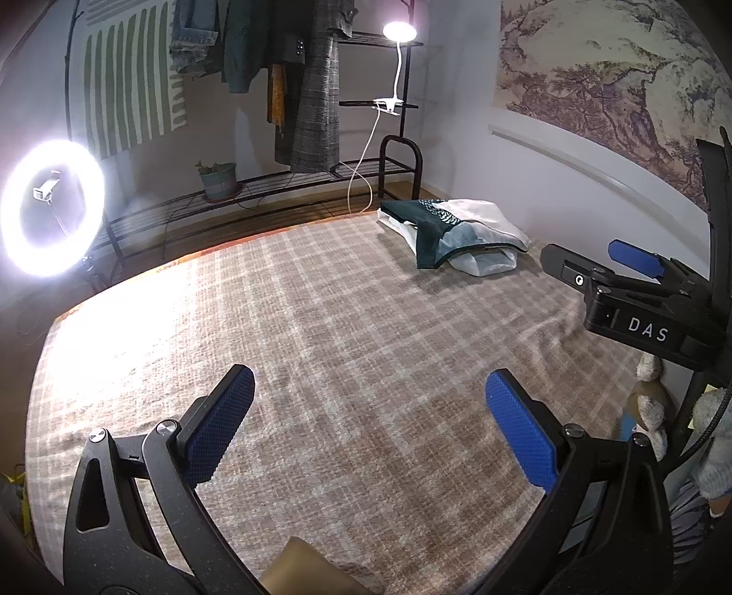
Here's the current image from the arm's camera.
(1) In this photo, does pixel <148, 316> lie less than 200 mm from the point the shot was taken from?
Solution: no
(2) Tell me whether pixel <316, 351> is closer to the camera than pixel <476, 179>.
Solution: yes
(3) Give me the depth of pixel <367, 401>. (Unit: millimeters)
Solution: 326
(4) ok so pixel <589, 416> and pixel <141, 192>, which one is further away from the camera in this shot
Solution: pixel <141, 192>
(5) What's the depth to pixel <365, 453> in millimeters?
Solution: 274
